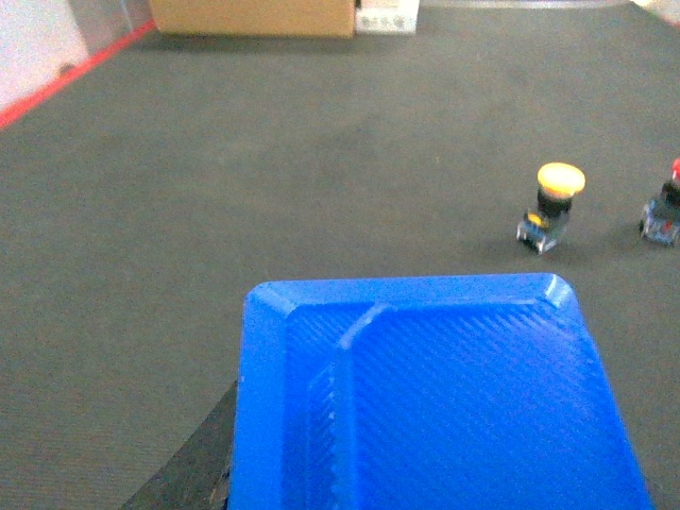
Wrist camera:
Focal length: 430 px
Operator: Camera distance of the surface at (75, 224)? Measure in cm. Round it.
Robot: 47 cm.
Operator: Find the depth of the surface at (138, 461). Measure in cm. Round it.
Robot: 28 cm.
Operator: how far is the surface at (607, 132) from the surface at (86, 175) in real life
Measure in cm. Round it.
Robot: 72 cm.
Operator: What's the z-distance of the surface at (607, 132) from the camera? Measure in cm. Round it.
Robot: 63 cm.
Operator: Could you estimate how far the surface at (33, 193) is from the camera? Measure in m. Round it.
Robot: 0.52 m.
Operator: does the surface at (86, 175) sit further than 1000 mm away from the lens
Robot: No.
